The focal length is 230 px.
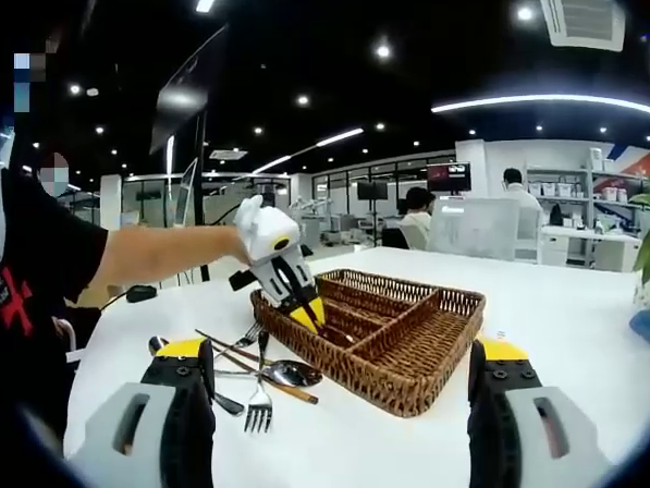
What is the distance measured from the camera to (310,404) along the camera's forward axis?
0.211 metres

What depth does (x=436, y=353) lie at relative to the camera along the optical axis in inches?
10.18

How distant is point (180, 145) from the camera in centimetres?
408.1

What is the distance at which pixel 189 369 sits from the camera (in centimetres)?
7.0

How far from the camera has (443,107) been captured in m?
2.972

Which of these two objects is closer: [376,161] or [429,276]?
[429,276]

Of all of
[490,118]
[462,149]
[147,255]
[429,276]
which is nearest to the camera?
[147,255]

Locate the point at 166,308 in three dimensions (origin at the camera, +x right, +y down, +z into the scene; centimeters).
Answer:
(-37.4, 15.3, 43.1)

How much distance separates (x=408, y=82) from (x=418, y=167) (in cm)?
281.0

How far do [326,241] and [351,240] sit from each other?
576 mm

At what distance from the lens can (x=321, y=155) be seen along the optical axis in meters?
5.573

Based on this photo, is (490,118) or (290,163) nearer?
(490,118)

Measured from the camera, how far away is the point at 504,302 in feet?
1.240

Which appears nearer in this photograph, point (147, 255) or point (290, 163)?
point (147, 255)

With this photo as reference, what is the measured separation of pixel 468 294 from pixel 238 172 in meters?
6.134

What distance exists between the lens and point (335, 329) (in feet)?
1.150

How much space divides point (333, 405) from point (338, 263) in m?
0.654

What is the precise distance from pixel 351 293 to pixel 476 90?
373.2cm

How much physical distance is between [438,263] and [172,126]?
1.117 metres

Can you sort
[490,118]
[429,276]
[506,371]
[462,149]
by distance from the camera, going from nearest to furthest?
[506,371]
[429,276]
[490,118]
[462,149]

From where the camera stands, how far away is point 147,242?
26.9 cm

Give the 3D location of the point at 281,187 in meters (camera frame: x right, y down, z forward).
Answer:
(-1.098, -1.398, 5.587)

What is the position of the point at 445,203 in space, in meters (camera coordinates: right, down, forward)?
(0.604, -0.204, 1.030)
